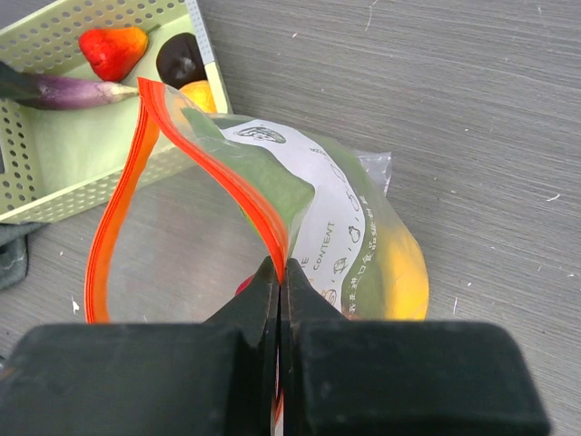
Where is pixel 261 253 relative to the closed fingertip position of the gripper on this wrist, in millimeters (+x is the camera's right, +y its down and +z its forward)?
(-24, 17, 241)

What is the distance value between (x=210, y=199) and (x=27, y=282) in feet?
0.88

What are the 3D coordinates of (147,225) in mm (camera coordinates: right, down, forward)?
(-164, 4, 423)

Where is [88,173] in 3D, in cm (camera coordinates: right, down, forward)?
(-24.8, -6.1, 44.5)

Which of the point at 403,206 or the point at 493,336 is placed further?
the point at 403,206

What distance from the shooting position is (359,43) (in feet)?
1.28

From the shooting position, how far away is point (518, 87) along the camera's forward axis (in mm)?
350

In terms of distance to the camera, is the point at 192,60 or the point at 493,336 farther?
the point at 192,60

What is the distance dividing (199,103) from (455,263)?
30.0 cm

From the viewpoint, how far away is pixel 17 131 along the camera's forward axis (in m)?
0.45

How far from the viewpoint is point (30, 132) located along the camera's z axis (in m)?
0.46

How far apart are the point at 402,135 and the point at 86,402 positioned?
38.2 cm

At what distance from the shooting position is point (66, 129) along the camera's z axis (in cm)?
46.0

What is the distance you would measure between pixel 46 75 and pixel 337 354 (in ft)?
1.75

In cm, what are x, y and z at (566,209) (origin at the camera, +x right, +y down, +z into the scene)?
(26.3, -1.2, 33.1)

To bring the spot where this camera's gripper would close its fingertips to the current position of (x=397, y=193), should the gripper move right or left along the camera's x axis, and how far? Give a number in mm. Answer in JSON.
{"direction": "right", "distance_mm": 117}

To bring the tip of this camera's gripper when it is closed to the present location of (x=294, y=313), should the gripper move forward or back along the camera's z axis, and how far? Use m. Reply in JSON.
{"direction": "back", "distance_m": 0.062}

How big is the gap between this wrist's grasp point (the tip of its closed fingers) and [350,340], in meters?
0.12

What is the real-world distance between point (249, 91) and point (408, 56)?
0.18 metres

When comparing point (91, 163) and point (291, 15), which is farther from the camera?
point (91, 163)

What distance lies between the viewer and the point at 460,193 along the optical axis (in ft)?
1.16

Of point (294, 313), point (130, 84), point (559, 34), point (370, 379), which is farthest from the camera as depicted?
point (130, 84)

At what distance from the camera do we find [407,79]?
1.230ft

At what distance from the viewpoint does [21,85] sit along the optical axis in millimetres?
313

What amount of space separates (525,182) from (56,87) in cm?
52.5

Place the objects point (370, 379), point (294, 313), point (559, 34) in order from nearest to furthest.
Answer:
point (370, 379)
point (294, 313)
point (559, 34)

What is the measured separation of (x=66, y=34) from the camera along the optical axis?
0.41 m
